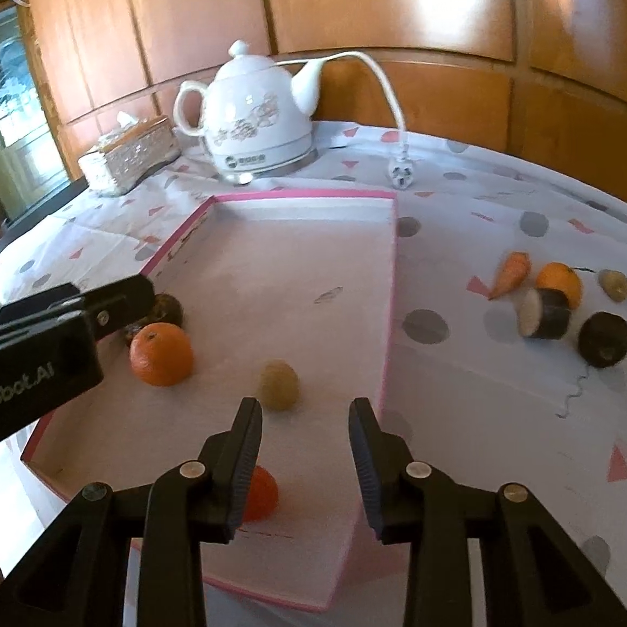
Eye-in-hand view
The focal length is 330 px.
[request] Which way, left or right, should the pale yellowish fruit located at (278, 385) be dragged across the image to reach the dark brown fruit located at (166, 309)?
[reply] left
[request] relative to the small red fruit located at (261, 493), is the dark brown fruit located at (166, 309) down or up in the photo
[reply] up
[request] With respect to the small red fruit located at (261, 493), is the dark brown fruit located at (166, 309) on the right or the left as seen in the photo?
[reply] left
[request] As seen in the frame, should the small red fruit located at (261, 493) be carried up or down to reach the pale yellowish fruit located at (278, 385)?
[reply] up
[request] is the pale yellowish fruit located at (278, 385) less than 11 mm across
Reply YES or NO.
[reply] NO
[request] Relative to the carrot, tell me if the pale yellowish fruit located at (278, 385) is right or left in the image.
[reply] left
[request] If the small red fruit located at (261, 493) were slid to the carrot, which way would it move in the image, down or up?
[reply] up
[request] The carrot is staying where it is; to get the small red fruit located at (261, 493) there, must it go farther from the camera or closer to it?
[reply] farther
